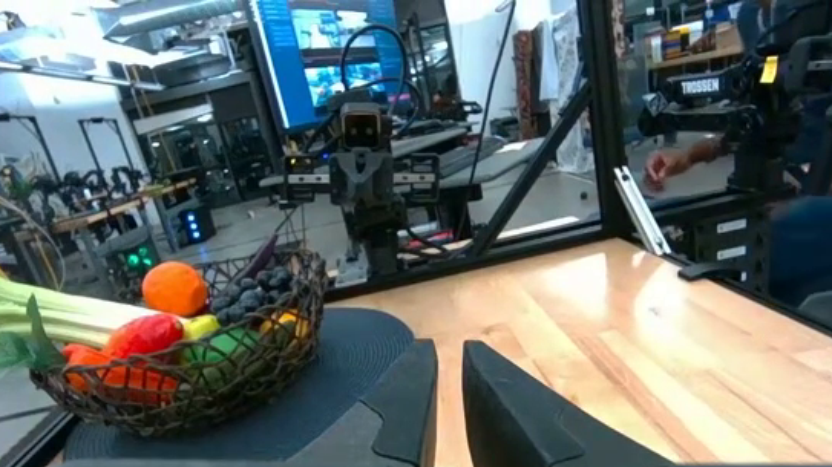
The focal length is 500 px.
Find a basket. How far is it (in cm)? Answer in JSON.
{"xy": [173, 391], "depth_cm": 42.1}
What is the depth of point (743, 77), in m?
0.69
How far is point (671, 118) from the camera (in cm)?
83.7
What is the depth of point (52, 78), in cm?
468.6
